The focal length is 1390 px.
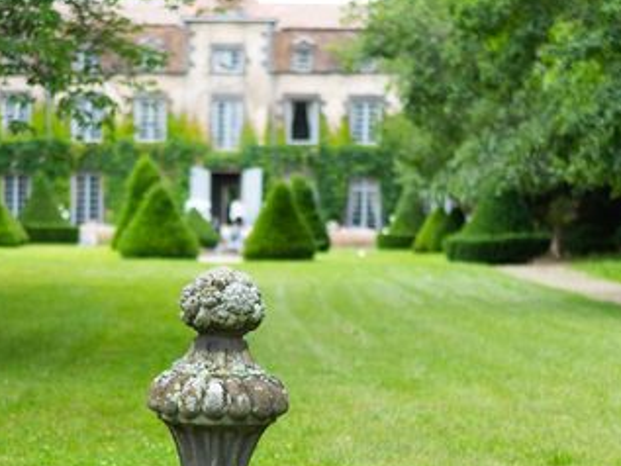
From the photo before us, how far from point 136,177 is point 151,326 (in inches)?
891

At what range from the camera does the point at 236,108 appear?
2025 inches

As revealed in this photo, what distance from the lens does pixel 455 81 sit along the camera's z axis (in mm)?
27014

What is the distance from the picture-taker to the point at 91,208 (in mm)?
50965

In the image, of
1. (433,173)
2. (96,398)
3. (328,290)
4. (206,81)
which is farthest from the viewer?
(206,81)

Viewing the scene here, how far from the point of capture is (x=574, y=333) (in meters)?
15.8

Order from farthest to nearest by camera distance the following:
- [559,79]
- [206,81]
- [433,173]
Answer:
[206,81], [433,173], [559,79]

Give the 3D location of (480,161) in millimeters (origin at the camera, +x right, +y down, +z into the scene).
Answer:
(3207, -1341, 26588)

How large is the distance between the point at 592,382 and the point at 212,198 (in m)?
41.5

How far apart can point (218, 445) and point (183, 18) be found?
46.7 metres

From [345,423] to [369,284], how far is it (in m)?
15.6

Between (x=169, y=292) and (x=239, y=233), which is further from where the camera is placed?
(x=239, y=233)

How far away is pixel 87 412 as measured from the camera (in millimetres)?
9176

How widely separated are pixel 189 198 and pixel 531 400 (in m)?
41.4

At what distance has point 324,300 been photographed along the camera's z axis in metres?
20.6

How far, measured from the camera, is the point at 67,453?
25.1ft

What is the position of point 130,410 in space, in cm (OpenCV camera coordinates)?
(-121, 119, 927)

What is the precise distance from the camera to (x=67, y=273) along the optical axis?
2651cm

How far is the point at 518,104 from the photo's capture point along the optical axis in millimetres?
25730

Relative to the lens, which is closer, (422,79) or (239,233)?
(422,79)

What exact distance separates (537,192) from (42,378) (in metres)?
25.0

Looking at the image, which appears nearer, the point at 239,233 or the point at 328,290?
the point at 328,290

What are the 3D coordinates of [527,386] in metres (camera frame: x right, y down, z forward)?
(1.71, 1.21, 11.04)
